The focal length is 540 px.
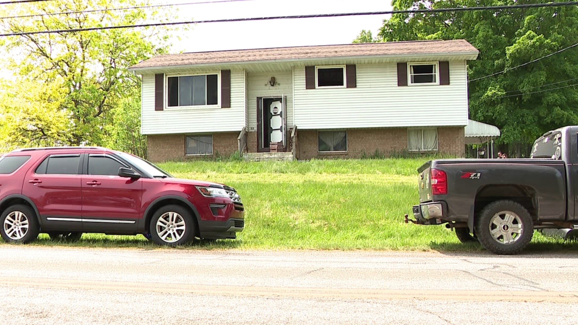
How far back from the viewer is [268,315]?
482 cm

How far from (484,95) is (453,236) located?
81.0ft

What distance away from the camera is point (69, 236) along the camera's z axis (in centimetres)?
1118

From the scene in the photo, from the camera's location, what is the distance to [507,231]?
894 centimetres

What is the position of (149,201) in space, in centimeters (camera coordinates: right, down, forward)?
(-252, 70, 973)

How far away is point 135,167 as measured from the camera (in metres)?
10.1

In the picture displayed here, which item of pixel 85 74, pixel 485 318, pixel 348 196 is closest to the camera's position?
pixel 485 318

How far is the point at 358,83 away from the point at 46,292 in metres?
20.6

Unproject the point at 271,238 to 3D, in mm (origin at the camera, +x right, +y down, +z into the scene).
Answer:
(-370, 1623, 11508)

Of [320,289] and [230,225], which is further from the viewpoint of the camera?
[230,225]

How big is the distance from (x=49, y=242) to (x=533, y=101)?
31.9m

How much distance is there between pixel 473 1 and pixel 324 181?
2394 cm

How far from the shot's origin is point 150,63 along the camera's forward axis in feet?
85.5

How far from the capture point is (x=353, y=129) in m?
25.3

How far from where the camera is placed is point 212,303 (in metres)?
5.28

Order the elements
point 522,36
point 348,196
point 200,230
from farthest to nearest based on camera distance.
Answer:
point 522,36 > point 348,196 > point 200,230

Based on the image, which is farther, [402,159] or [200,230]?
[402,159]

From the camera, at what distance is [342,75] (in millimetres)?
25234

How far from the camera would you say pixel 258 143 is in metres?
25.8

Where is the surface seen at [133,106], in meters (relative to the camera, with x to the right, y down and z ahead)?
(-11.39, -4.14, 39.56)

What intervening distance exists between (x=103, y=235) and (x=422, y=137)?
17.1 metres

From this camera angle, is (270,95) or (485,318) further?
(270,95)

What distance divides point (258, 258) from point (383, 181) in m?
9.04
